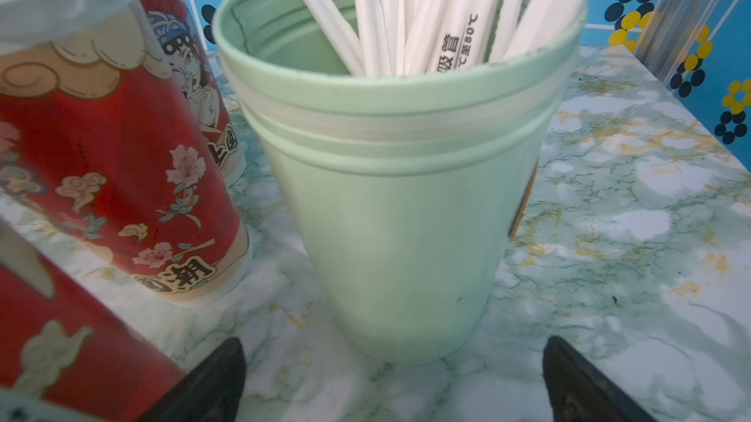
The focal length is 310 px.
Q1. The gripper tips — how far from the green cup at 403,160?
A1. approx. 2.4 inches

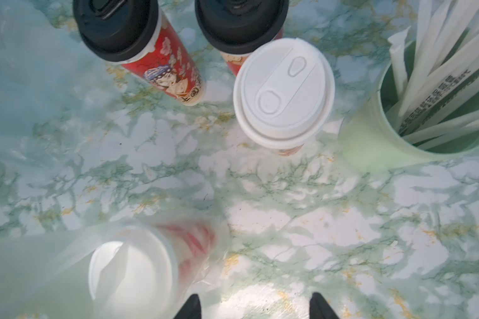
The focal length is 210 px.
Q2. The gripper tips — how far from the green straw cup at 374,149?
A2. approx. 8.5 inches

